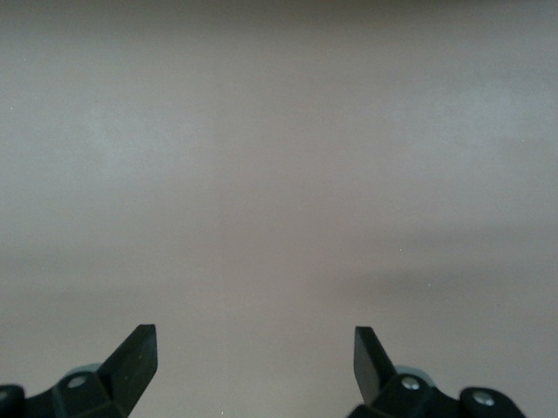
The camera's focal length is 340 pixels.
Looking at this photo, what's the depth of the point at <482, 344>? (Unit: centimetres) about 58.3 cm
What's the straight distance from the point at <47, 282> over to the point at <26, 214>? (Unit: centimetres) about 12.0 cm
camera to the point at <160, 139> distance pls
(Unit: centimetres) about 54.4 cm
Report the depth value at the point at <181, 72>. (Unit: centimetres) about 53.2 cm
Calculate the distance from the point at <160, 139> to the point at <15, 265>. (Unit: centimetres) about 33.1 cm
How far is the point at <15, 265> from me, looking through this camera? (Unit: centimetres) about 56.7 cm
